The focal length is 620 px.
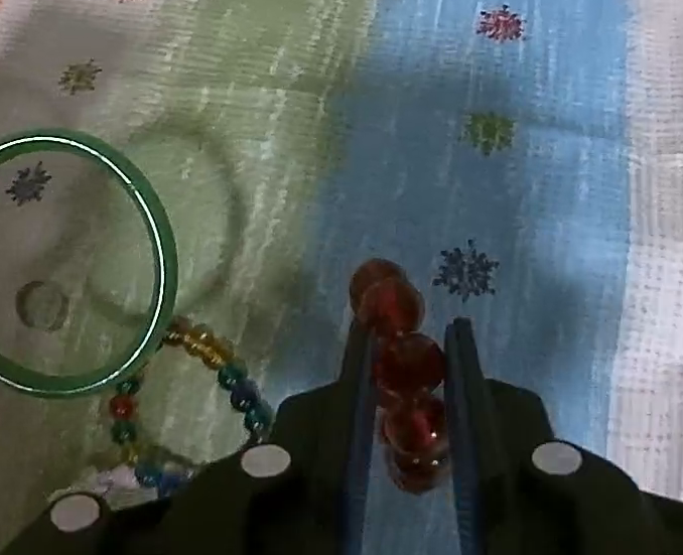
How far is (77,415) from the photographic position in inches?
8.54

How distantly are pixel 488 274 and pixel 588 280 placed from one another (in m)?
0.04

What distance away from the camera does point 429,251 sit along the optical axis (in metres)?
0.22

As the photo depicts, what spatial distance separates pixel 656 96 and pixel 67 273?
0.26m

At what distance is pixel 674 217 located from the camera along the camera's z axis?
0.22m

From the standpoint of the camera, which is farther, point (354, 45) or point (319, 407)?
point (354, 45)

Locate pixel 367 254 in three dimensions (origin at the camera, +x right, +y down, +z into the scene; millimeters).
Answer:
(9, -8, 226)

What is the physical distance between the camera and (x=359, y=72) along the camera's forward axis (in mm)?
252

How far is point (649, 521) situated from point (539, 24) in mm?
243

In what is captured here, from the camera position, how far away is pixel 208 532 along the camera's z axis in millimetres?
67

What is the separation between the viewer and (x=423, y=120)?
9.47 inches

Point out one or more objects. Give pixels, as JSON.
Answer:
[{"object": "red bead bracelet", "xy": [409, 359]}, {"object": "multicoloured bead bracelet", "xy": [213, 349]}]

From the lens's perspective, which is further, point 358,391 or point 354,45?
point 354,45

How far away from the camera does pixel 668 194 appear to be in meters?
0.22

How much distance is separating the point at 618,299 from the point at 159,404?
0.17 meters

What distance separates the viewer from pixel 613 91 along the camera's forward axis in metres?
0.24

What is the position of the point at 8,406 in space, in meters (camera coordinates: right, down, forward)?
(-0.134, 0.055, 0.219)

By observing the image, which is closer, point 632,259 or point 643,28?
point 632,259
